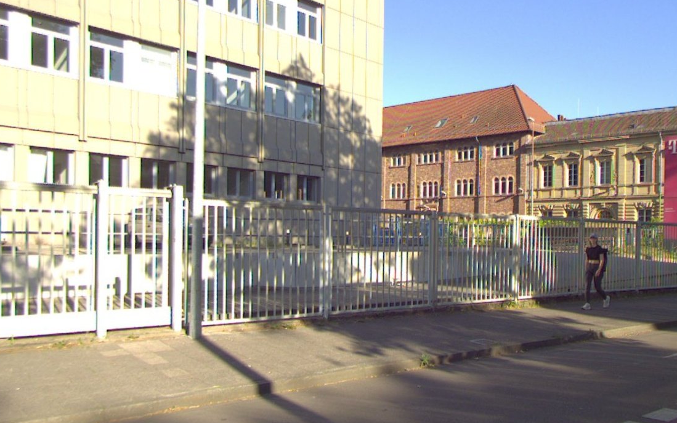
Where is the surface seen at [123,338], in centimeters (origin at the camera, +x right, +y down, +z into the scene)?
(-285, 164, 821)

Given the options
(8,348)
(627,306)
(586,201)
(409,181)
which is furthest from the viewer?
(409,181)

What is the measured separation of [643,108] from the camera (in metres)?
54.7

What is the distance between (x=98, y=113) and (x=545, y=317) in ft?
73.9

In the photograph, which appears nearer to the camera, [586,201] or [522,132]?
[586,201]

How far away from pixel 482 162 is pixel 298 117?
101ft

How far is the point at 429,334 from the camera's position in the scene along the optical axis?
928 centimetres

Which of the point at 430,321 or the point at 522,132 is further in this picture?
the point at 522,132

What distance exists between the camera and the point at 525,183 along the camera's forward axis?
5785cm

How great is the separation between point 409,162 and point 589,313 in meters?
56.7

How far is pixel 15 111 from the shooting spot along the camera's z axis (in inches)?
988

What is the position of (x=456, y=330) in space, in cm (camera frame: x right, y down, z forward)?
(189, 184, 964)

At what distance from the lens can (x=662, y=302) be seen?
46.5 ft

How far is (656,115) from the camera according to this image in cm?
5203

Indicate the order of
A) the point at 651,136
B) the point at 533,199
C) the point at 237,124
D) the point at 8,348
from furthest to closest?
the point at 533,199 → the point at 651,136 → the point at 237,124 → the point at 8,348

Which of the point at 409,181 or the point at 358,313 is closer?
the point at 358,313

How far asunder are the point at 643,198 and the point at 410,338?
47873mm

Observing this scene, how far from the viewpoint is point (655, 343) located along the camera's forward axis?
9.25 meters

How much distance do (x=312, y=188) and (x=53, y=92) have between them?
595 inches

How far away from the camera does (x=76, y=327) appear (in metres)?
8.20

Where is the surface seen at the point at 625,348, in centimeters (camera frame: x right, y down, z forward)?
(423, 195, 873)

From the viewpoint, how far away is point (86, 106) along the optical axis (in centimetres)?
2712

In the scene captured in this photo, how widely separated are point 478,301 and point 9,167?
2082cm
